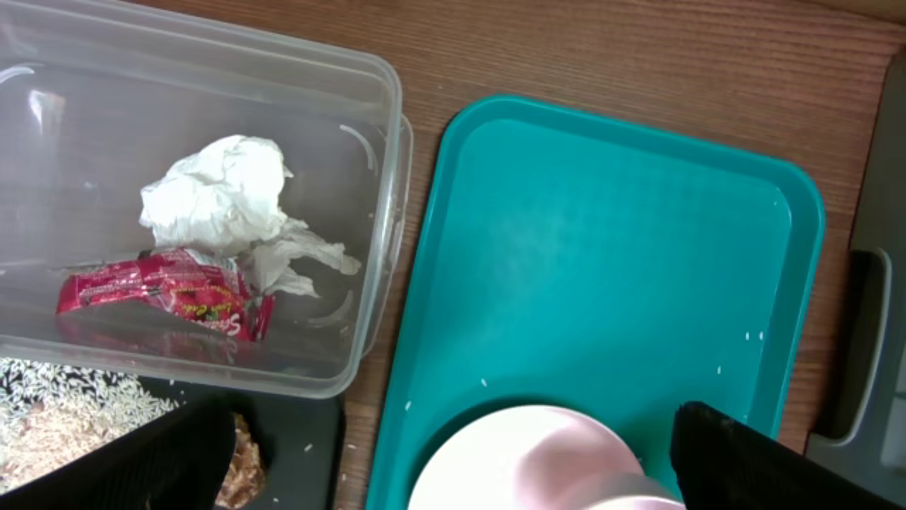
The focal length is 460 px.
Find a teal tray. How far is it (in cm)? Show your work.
Position in the image: (620, 241)
Edge pixels: (408, 295), (788, 381)
Size in pixels = √((788 - 408)² + (381 - 295)²) = 390 px
Real size ≈ 30.5 cm
Distance = focal length · real size / size in pixels = 460 · 30.5 / 390 = 36.0 cm
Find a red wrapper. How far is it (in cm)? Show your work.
Position in the image: (187, 282)
Edge pixels: (76, 274), (271, 302)
Size in pixels = √((271 - 76)² + (302 - 274)²) = 197 px
Real size ≈ 12.3 cm
Distance = focal length · real size / size in pixels = 460 · 12.3 / 197 = 28.7 cm
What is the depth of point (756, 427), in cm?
36.5
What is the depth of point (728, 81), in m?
0.361
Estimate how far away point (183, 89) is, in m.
0.328
